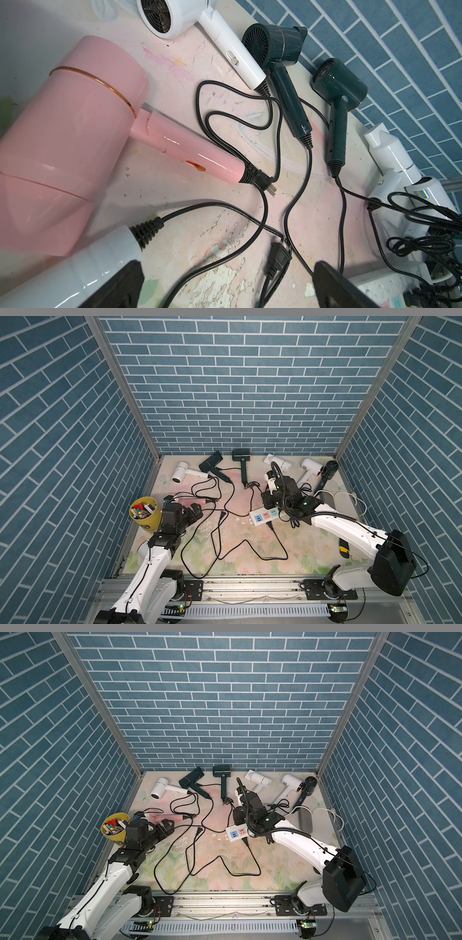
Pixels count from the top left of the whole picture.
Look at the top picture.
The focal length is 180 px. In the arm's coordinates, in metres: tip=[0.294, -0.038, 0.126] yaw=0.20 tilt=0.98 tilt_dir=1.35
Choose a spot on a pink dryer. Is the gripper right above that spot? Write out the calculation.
Pink dryer: at (68, 119)
Going straight down, the gripper lands at: (171, 251)
Offset right in the image ≈ -0.096 m
Offset up in the image ≈ 0.084 m
Image right, in the arm's axes = (cos(yaw), sin(yaw)) = (cos(0.20), sin(0.20)) = (0.980, 0.199)
Image up, in the arm's axes = (-sin(yaw), cos(yaw)) = (-0.199, 0.980)
Move = offset right · image right + offset up · image up = -0.096 · (0.980, 0.199) + 0.084 · (-0.199, 0.980) = (-0.111, 0.063) m
Goal = tip + move = (0.294, -0.038) + (-0.111, 0.063) = (0.183, 0.025) m
Length of the move = √((-0.111)² + 0.063²) = 0.128 m
Lined up (within 0.02 m)? 0.128 ≥ 0.02, so no
